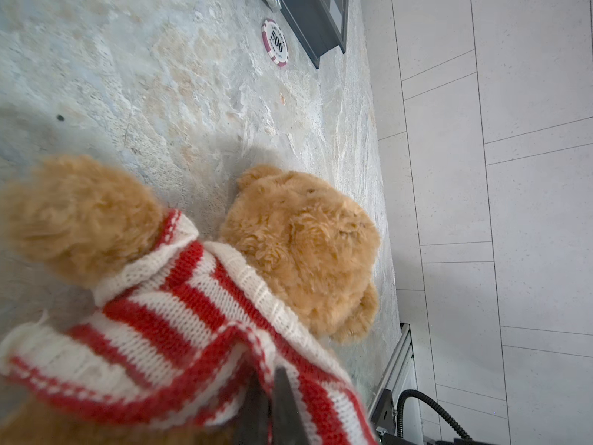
Along the camera's viewing axis, pixel (158,243) is 3.7 inches out.
Pixel (456,133) is at a depth of 21.4 inches.
The range from the camera to pixel (56,69) is 4.3 inches.
Between pixel (556,309) and pixel (267,99), the one closer to the camera is pixel (267,99).
Relative to the camera, pixel (369,365) sits at a depth of 15.6 inches.
The z-distance from the camera to pixel (519,160) is 19.8 inches.
